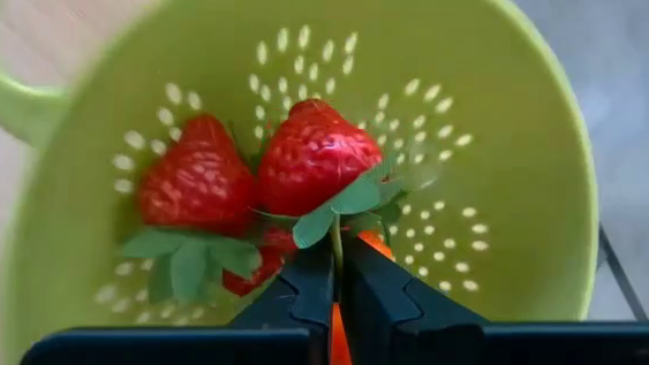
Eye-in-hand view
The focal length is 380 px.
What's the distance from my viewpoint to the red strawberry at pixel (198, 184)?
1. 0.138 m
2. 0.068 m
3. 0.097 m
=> 3. 0.097 m
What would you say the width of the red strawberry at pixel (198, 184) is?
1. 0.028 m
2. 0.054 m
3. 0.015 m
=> 1. 0.028 m
